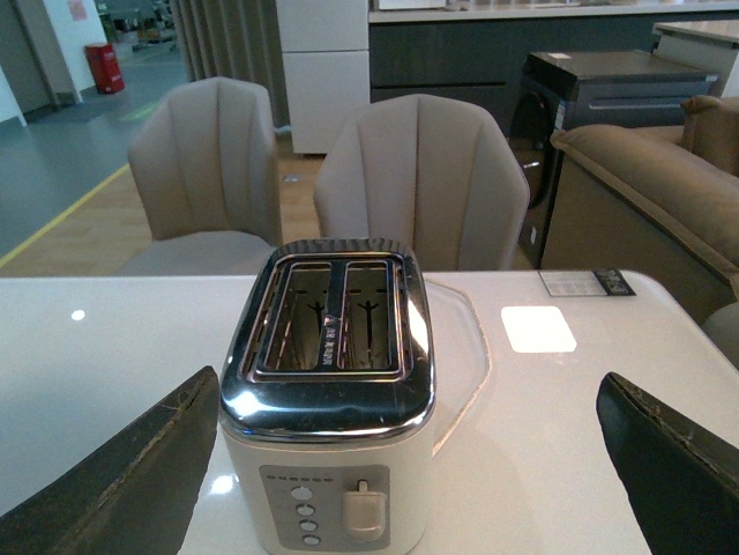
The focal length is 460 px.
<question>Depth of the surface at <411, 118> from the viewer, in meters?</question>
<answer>Approx. 1.105m</answer>
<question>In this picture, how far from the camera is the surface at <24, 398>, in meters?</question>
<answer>Approx. 0.562m</answer>
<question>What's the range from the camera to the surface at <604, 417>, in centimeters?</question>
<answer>Approx. 9.8cm</answer>
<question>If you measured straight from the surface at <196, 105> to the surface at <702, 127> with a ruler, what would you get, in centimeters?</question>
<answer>Approx. 159.8cm</answer>
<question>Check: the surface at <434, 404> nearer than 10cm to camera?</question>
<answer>No</answer>
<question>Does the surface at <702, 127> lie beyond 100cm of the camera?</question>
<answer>Yes</answer>
